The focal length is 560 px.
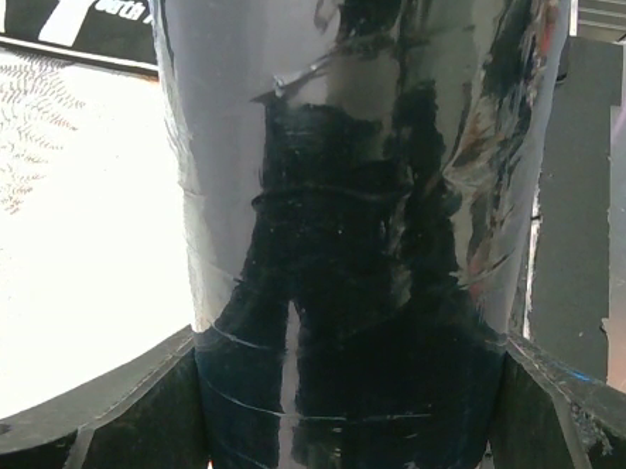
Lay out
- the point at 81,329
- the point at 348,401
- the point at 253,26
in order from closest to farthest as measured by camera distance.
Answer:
1. the point at 253,26
2. the point at 348,401
3. the point at 81,329

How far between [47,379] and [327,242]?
0.342 metres

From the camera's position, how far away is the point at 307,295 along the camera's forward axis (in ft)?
0.280

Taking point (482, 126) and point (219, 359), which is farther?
point (219, 359)

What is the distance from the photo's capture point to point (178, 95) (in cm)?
8.5

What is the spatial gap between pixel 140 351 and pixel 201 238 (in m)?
0.298

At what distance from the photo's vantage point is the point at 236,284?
0.091m

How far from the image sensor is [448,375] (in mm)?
96

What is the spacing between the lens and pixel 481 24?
0.231 ft

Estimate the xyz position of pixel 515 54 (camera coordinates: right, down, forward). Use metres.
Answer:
(0.028, -0.025, 0.075)

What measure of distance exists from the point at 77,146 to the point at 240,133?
1.304 ft

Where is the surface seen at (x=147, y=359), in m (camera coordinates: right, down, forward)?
(-0.032, 0.025, 0.111)

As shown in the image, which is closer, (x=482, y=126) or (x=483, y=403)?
(x=482, y=126)

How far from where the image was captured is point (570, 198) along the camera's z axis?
15.58 inches

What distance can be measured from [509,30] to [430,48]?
1.2cm

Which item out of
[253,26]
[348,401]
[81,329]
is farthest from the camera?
[81,329]

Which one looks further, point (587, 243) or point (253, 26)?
point (587, 243)

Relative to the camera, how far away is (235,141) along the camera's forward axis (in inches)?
3.15

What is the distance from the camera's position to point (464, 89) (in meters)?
0.073

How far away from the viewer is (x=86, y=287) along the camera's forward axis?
1.271 feet

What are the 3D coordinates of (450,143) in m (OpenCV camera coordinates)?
(0.019, -0.013, 0.076)

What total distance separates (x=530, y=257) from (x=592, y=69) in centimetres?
18.2
